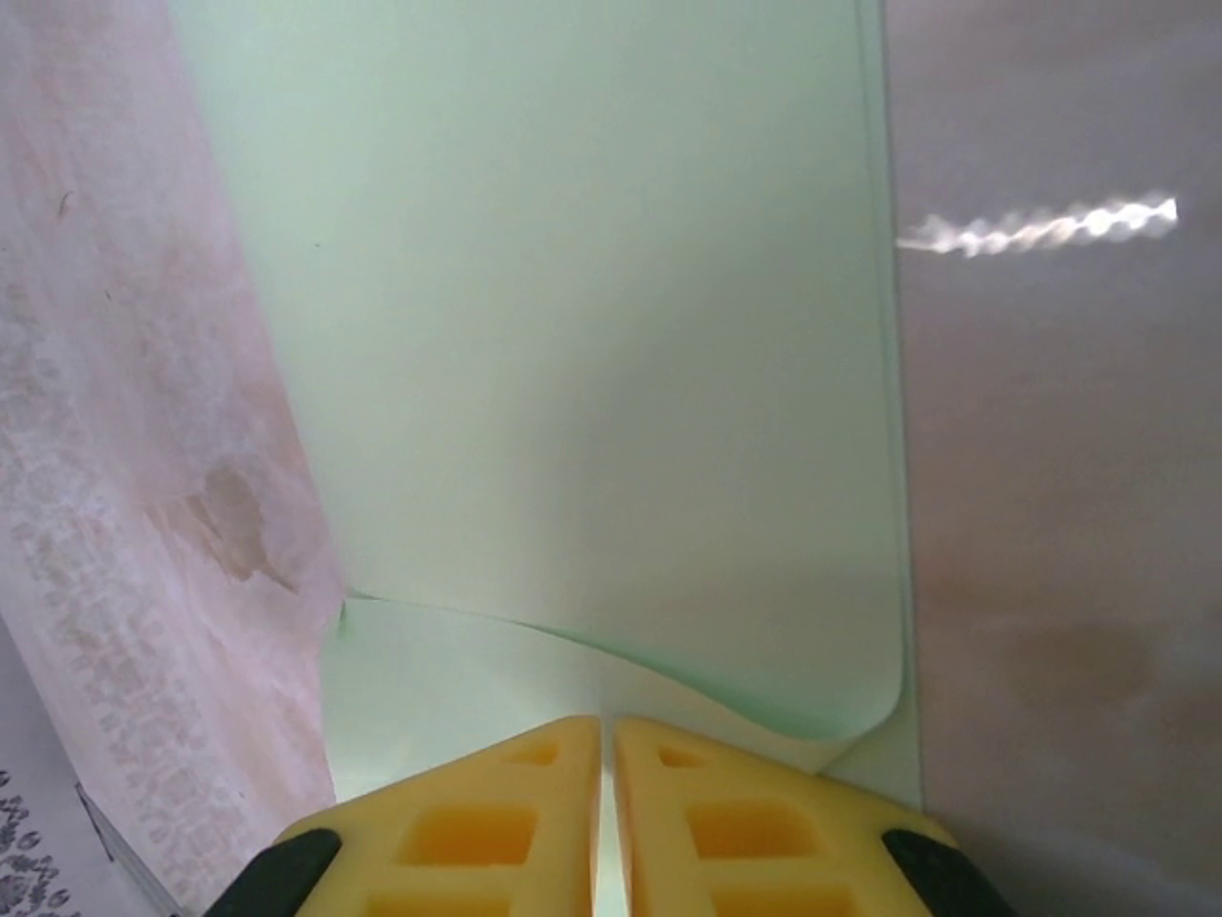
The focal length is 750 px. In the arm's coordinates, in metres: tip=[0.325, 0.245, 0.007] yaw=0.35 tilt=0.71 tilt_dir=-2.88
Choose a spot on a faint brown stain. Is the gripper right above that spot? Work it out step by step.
Faint brown stain: at (1072, 667)
Where the gripper would land: (619, 748)
Gap right in the picture ~ 0.043 m
Gap up in the picture ~ 0.034 m
Picture right, in the arm's axes = (cos(yaw), sin(yaw)) = (cos(0.35), sin(0.35)) = (0.939, 0.343)
Picture up, in the arm's axes = (-sin(yaw), cos(yaw)) = (-0.343, 0.939)
Move = gap right * picture right + gap up * picture up = 0.043 * (0.939, 0.343) + 0.034 * (-0.343, 0.939) = (0.029, 0.047) m
Target = tip + move = (0.325, 0.245) + (0.029, 0.047) = (0.354, 0.292) m
Length of the move = sqrt(0.029**2 + 0.047**2) = 0.055 m
Lined up (within 0.02 m)? 0.055 >= 0.02, so no
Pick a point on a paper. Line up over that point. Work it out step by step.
Paper: at (569, 243)
Where the gripper would land: (619, 748)
Gap right in the picture ~ -0.004 m
Gap up in the picture ~ 0.060 m
Picture right, in the arm's axes = (cos(yaw), sin(yaw)) = (cos(0.35), sin(0.35)) = (0.939, 0.343)
Picture up, in the arm's axes = (-sin(yaw), cos(yaw)) = (-0.343, 0.939)
Move = gap right * picture right + gap up * picture up = -0.004 * (0.939, 0.343) + 0.060 * (-0.343, 0.939) = (-0.024, 0.055) m
Target = tip + move = (0.325, 0.245) + (-0.024, 0.055) = (0.301, 0.300) m
Length of the move = sqrt((-0.024)**2 + 0.055**2) = 0.060 m
Lined up before moving (within 0.02 m)? 0.060 >= 0.02, so no
